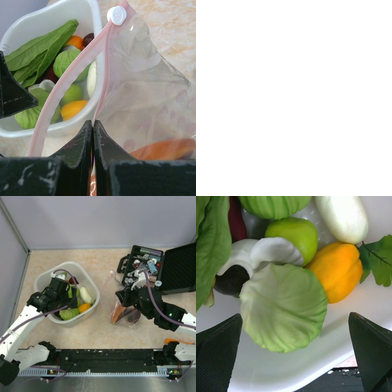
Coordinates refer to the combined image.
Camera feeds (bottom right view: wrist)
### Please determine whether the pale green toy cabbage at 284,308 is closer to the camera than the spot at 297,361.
yes

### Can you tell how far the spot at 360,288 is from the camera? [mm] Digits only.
250

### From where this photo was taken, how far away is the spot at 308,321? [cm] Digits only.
17.4

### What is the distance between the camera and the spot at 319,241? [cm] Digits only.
28.0

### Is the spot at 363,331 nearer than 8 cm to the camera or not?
no

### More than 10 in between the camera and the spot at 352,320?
no

